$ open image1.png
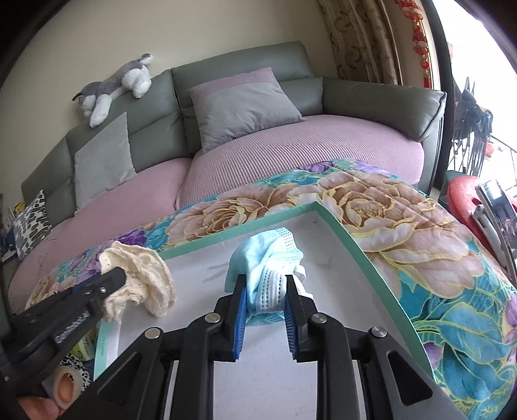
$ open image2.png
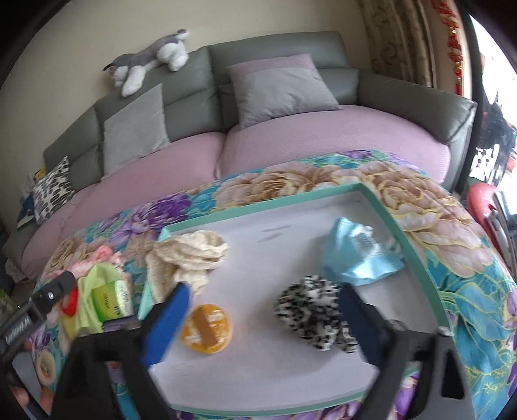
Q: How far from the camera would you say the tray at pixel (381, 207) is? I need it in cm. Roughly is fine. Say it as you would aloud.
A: Twenty-one centimetres
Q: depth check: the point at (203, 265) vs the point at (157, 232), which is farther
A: The point at (157, 232)
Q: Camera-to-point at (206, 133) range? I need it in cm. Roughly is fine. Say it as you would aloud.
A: Eighty-one centimetres
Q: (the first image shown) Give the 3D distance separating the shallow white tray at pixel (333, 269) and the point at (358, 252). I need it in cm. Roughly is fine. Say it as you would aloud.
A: Three centimetres
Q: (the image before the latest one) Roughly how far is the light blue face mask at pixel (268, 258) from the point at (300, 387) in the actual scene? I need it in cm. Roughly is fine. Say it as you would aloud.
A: Ten centimetres
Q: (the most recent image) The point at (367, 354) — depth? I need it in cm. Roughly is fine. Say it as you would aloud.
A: Six centimetres
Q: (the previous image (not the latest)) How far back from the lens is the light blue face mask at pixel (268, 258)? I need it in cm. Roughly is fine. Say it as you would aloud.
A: Twelve centimetres
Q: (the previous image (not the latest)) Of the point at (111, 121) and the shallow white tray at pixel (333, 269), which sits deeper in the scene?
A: The point at (111, 121)
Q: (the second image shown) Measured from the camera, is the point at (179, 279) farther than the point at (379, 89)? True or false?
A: False
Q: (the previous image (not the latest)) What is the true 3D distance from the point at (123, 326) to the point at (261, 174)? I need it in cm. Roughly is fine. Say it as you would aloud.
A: Thirty-eight centimetres
